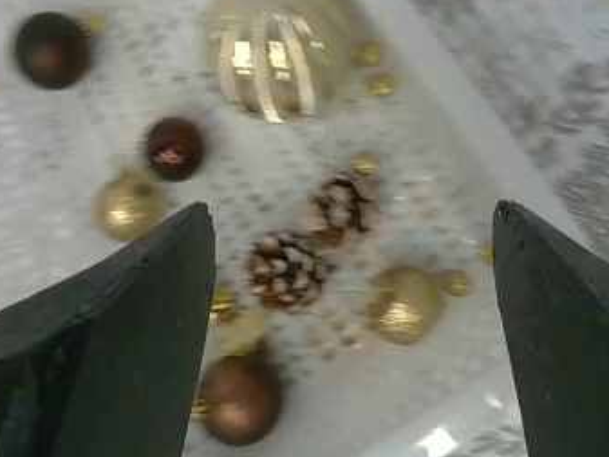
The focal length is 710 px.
To swap the places of the dark glossy ball at pixel (239, 387) and the dark brown ball at pixel (51, 42), which way in the image must the dark glossy ball at pixel (239, 387) move, left or right?
A. left
B. right
A.
In Hebrew reading order, which of the dark glossy ball at pixel (239, 387) or the dark brown ball at pixel (51, 42) would be read last?
A. the dark glossy ball
B. the dark brown ball
B.
